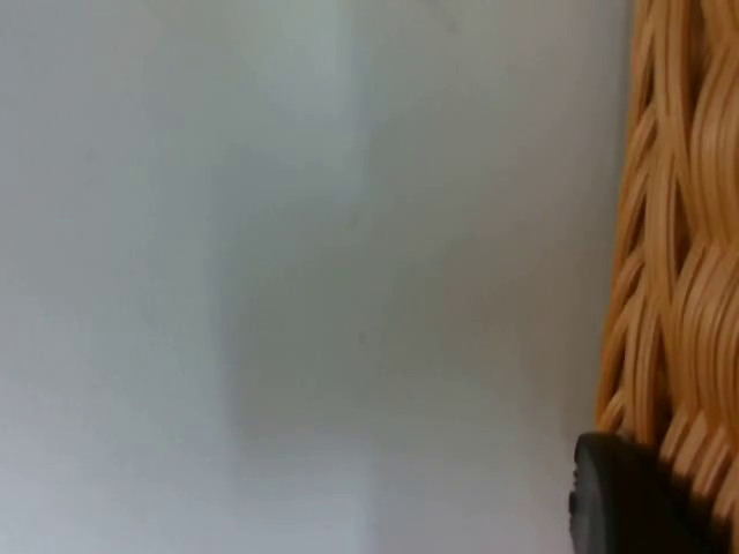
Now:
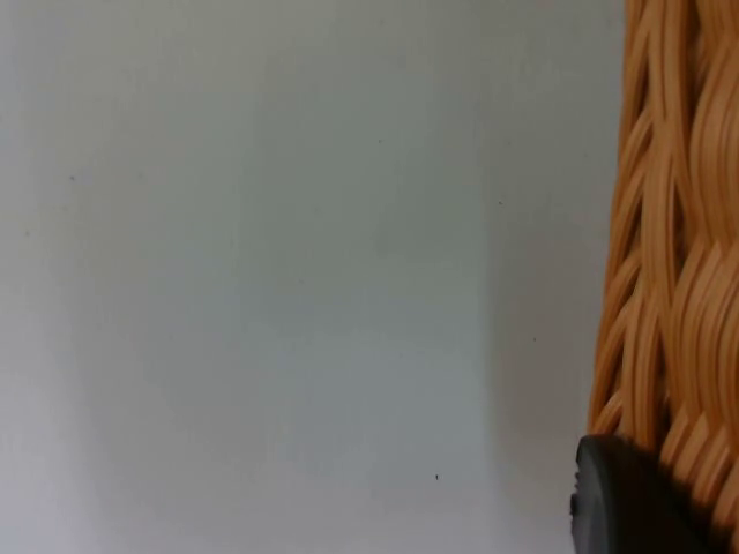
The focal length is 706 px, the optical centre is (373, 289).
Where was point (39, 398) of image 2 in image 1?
out of view
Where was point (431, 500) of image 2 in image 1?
out of view
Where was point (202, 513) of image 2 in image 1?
out of view
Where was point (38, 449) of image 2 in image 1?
out of view
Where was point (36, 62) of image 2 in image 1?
out of view
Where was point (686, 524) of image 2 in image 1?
on the gripper
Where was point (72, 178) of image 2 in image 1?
out of view
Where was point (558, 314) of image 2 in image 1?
out of view
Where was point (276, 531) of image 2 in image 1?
out of view
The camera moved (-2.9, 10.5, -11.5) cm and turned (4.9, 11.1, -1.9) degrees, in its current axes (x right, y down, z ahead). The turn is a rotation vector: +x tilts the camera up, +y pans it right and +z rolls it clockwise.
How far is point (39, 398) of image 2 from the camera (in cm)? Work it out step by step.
Match in image 1: out of view, so can't triangulate
Depth by eye ≈ 21.4 cm
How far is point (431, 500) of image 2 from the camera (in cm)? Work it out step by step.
Match in image 1: out of view, so can't triangulate
Depth by eye ≈ 27.3 cm
